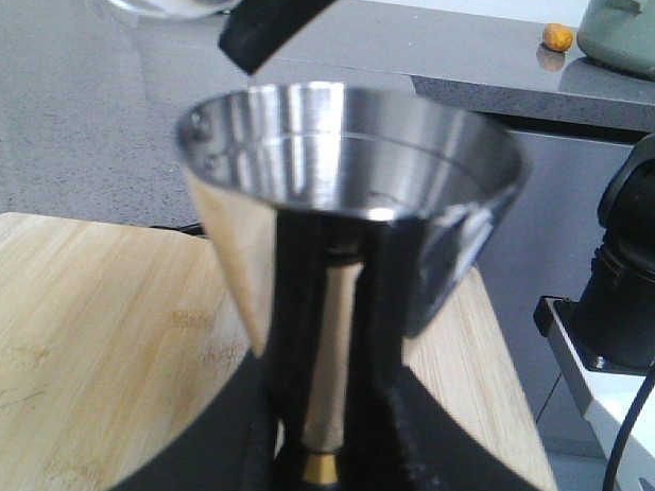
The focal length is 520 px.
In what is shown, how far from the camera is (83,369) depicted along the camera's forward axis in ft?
0.713

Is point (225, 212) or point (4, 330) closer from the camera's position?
point (225, 212)

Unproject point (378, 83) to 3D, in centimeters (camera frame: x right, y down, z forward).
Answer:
(6.6, -21.1, 67.4)

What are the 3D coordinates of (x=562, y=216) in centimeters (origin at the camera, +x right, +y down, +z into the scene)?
(37.5, -4.6, 84.4)

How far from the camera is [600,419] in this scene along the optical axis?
1.290 ft

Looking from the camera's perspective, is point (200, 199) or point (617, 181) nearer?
point (200, 199)

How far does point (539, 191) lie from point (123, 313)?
725 millimetres

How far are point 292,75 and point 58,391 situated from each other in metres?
0.529

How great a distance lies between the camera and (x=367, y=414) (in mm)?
90

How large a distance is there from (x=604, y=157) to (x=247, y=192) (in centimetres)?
81.9

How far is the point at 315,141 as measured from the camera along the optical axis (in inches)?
4.20

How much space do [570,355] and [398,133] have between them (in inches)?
15.21

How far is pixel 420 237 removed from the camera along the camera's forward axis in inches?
2.45

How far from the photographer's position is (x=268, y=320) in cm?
7.6

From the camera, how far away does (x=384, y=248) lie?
0.202 feet

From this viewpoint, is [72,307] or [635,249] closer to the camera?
[72,307]

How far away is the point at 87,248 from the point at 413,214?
26.2 centimetres

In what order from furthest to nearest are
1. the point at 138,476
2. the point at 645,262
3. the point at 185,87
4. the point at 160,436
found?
the point at 185,87 > the point at 645,262 > the point at 160,436 > the point at 138,476

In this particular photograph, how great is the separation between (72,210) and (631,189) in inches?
15.18

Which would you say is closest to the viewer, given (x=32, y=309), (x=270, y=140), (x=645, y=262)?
(x=270, y=140)

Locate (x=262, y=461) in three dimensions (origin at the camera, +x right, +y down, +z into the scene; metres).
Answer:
(-0.010, 0.032, 0.081)

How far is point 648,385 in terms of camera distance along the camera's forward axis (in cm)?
35.4

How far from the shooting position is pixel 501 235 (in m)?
0.869
